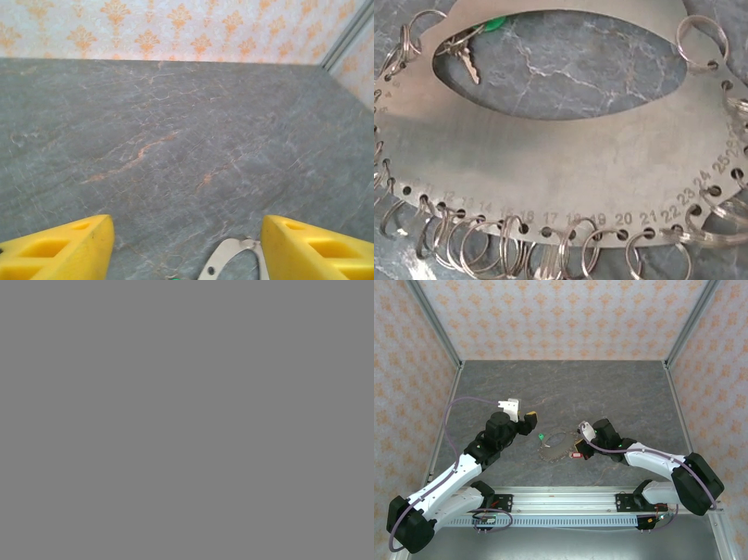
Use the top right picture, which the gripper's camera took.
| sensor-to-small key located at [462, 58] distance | 20.5 cm |
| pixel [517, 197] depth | 17.2 cm |
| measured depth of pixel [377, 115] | 21.0 cm |
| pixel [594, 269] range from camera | 15.8 cm |
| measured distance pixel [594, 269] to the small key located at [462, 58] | 11.7 cm |
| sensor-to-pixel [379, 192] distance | 19.5 cm |
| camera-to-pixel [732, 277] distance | 14.5 cm |
